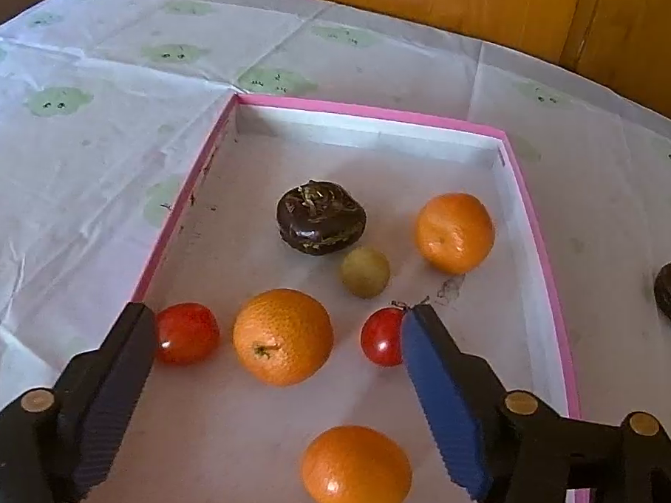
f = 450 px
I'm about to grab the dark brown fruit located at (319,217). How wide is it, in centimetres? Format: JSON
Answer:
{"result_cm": 4.3}
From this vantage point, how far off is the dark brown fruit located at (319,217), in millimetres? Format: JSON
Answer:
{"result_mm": 222}
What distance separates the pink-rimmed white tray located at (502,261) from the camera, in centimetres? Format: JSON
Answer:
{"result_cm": 23.2}
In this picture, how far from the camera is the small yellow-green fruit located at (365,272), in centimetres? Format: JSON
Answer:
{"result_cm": 20.6}
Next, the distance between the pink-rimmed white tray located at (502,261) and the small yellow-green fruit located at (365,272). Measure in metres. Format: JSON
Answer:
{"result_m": 0.091}
